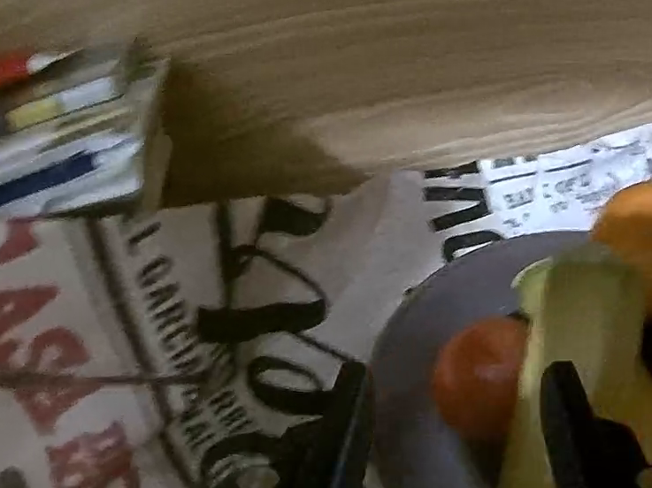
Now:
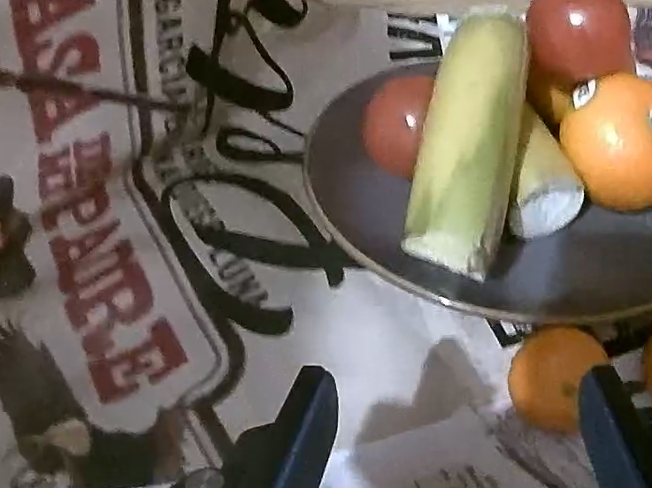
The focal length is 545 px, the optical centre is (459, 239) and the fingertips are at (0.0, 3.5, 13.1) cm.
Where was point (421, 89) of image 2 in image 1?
[500, 352]
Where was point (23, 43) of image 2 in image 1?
out of view
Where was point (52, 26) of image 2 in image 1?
[15, 326]
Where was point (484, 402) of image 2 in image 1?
out of view
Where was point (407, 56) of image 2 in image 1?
[453, 221]
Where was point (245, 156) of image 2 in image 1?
[283, 397]
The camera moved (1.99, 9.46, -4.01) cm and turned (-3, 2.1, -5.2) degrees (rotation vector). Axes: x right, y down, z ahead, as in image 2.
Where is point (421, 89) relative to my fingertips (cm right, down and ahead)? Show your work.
Match in image 1: (500, 352)
Lens distortion: small
Without the rotation = (500, 352) rotated by (3, -2.1, 5.2) degrees = (471, 325)
Disparity in y = 325 - 89 = 236 px
Pixels from centre = 325 - 239 = 86 px
Depth = (focal length * move down - pixels from centre * move ahead) / disparity = (545 * 9.46 - 86 * (-4.01)) / 236 = (5155.7 - (-344.86)) / 236 = 5500.56 / 236 = 23.3 cm
Right of the camera ~ -1.7 cm
Down from the camera ~ -6.6 cm
From the fingertips = (right, down, depth) - fingertips = (-1.7, -6.6, 23.3) - (0.0, 3.5, 13.1) = (-1.7, -10.1, 10.2) cm
Between the fingers? no
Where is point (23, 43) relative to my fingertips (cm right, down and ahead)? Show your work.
Match in image 1: out of view, so can't triangulate
Depth ~ 15.9 cm
Right of the camera ~ -18.0 cm
Down from the camera ~ -8.1 cm
From the fingertips = (right, down, depth) - fingertips = (-18.0, -8.1, 15.9) - (0.0, 3.5, 13.1) = (-18.0, -11.6, 2.8) cm
Between the fingers? no
